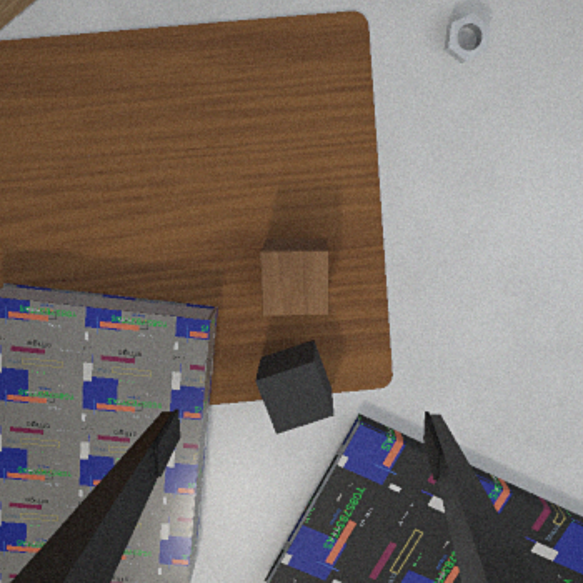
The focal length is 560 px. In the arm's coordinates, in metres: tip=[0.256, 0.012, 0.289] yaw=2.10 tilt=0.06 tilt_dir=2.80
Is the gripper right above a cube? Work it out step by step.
Cube: pixel (295, 277)
Spot straight below the gripper: (308, 261)
Gap right in the picture ≈ -0.008 m
Gap up in the picture ≈ -0.010 m
Picture right, in the arm's axes = (cos(yaw), sin(yaw)) = (cos(2.10), sin(2.10)) = (-0.505, 0.863)
Picture up, in the arm's axes = (-sin(yaw), cos(yaw)) = (-0.863, -0.505)
Move = gap right × picture right + gap up × picture up = -0.008 × (-0.505, 0.863) + (-0.010) × (-0.863, -0.505) = (0.013, -0.002) m
New position = tip + move = (0.256, 0.012) + (0.013, -0.002) = (0.269, 0.010) m
Length of the move = √(0.013² + (-0.002)²) = 0.013 m
Lined up (within 0.02 m)? 0.013 < 0.02, so yes
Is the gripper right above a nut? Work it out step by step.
Nut: pixel (478, 30)
Spot straight below the gripper: (308, 261)
Gap right in the picture ≈ 0.112 m
Gap up in the picture ≈ 0.146 m
Picture right, in the arm's axes = (cos(yaw), sin(yaw)) = (cos(2.10), sin(2.10)) = (-0.505, 0.863)
Picture up, in the arm's axes = (-sin(yaw), cos(yaw)) = (-0.863, -0.505)
Move = gap right × picture right + gap up × picture up = 0.112 × (-0.505, 0.863) + 0.146 × (-0.863, -0.505) = (-0.183, 0.023) m
New position = tip + move = (0.256, 0.012) + (-0.183, 0.023) = (0.073, 0.035) m
Length of the move = √((-0.183)² + 0.023²) = 0.184 m
Lined up (within 0.02 m)? 0.184 ≥ 0.02, so no
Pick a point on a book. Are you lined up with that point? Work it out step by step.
Book: pixel (84, 417)
Spot straight below the gripper: (308, 261)
Gap right in the picture ≈ -0.156 m
Gap up in the picture ≈ -0.113 m
Picture right, in the arm's axes = (cos(yaw), sin(yaw)) = (cos(2.10), sin(2.10)) = (-0.505, 0.863)
Picture up, in the arm's axes = (-sin(yaw), cos(yaw)) = (-0.863, -0.505)
Move = gap right × picture right + gap up × picture up = -0.156 × (-0.505, 0.863) + (-0.113) × (-0.863, -0.505) = (0.176, -0.078) m
New position = tip + move = (0.256, 0.012) + (0.176, -0.078) = (0.432, -0.066) m
Length of the move = √(0.176² + (-0.078)²) = 0.193 m
Lined up (within 0.02 m)? 0.193 ≥ 0.02, so no
